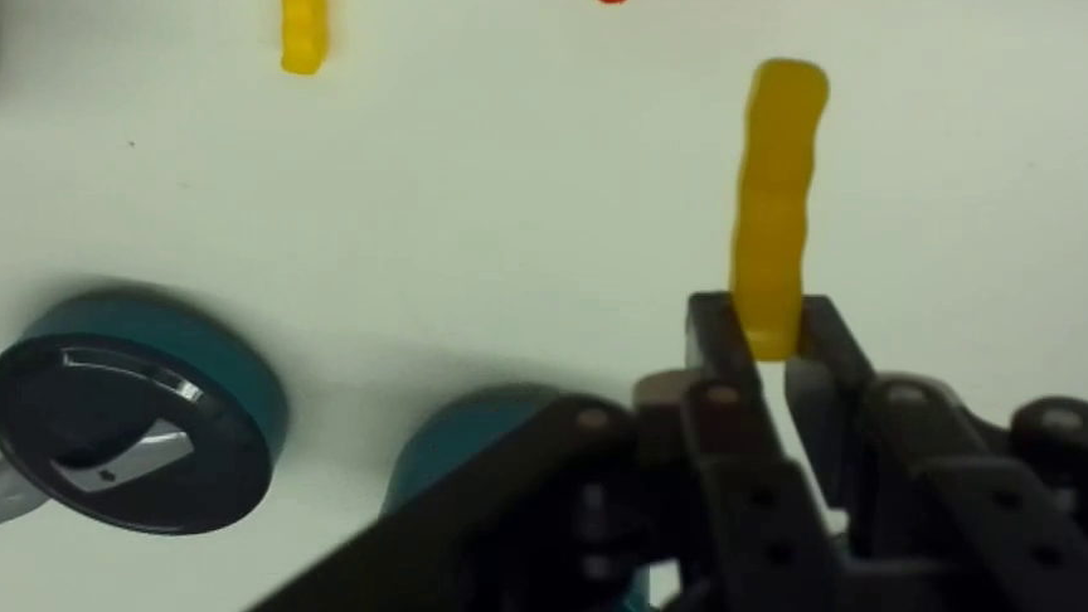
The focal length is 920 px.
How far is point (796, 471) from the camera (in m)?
0.103
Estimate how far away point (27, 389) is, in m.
0.350
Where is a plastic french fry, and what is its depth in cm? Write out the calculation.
Position in the image: (778, 192)
Opposite edges: (737, 205), (807, 214)
Span in pixels = sqrt((807 - 737)**2 + (214 - 205)**2) = 71 px
True span ~ 1.2 cm
Distance = focal length * true span / span in pixels = 920 * 1.2 / 71 = 15.5 cm
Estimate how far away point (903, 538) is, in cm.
11.1
